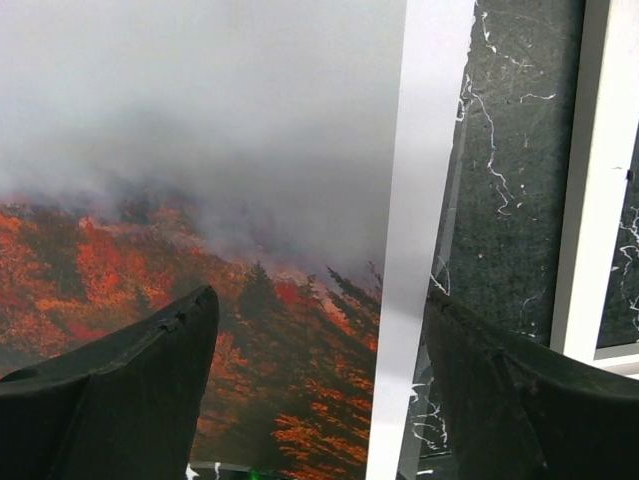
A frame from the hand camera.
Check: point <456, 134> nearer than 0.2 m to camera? yep
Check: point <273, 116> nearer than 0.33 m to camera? yep
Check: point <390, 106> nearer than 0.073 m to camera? nope
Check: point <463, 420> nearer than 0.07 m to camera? nope
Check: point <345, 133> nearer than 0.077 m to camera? nope
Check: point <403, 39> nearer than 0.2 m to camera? yep
